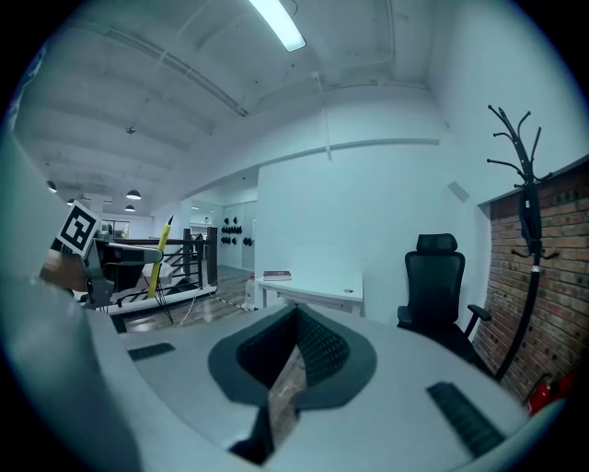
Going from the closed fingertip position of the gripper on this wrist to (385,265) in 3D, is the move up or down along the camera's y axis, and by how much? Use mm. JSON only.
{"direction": "down", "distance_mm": 238}

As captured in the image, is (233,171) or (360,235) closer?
(360,235)

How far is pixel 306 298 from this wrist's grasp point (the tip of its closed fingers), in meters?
0.90

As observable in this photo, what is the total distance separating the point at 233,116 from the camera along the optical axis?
238.1 centimetres

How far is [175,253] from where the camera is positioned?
118.24 inches

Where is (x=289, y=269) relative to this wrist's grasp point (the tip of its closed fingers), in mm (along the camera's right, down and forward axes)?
(-77, 340, 1478)

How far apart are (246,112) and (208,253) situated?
9.556 feet

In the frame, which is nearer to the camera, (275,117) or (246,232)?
(275,117)

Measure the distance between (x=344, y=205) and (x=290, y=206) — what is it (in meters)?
0.65

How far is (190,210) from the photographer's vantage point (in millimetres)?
4312

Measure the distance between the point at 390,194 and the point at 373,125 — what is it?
0.83m

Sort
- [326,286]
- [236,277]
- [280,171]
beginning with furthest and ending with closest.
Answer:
1. [236,277]
2. [280,171]
3. [326,286]

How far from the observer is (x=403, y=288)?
1100 mm

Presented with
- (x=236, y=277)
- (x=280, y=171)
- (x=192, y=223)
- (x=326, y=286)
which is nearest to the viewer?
(x=326, y=286)

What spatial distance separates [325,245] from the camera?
1473mm

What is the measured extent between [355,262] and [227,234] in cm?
521.8

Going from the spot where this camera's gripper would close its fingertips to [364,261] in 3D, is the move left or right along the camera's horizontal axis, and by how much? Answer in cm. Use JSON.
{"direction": "right", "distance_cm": 68.2}

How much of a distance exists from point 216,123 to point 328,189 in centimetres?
355.1

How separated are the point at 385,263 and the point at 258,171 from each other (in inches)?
85.67

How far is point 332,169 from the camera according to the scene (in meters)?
1.47

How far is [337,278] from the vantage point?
1.15 metres

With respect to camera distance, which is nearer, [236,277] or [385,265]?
[385,265]

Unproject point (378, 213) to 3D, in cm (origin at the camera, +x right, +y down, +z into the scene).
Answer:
(80.6, -22.0, 124.5)

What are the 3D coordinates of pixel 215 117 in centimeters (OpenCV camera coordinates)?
(-193.2, -282.4, 244.5)

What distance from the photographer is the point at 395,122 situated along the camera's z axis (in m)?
1.09

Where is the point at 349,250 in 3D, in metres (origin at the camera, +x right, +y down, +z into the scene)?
(0.534, 0.148, 1.359)

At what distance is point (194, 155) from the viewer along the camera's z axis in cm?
310.6
